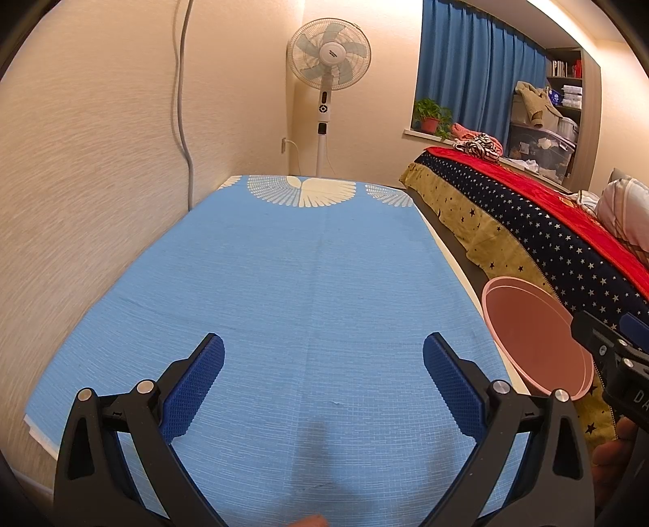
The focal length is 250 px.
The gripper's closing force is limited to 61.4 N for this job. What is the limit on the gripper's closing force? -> 61.4 N
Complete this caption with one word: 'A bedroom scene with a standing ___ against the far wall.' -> fan
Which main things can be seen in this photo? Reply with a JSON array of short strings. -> ["pedestal fan", "table with cloth", "gripper jaws", "bucket", "bed", "curtain", "potted plant", "shelves", "storage bin"]
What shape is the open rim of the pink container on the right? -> Round
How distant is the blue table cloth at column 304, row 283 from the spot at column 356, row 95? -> The distance is about 1.514 m.
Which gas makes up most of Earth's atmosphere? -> Nitrogen
